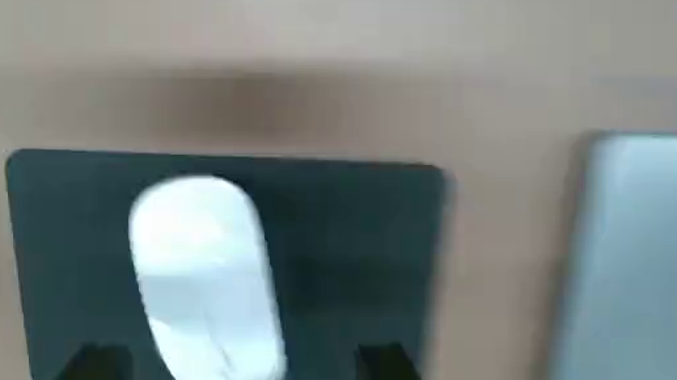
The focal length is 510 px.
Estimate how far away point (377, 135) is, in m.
0.228
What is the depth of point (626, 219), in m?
0.229
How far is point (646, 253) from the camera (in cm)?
23.3
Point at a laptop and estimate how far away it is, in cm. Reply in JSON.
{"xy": [623, 311], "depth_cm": 24.1}
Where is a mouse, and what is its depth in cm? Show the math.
Pixel: (207, 281)
Edges: (142, 300), (271, 273)
Span in the image = √((271 - 142)² + (300 - 273)²) = 132 px
True span ≈ 5.8 cm
Distance from the camera = focal length · true span / span in the image = 510 · 5.8 / 132 = 22.4 cm
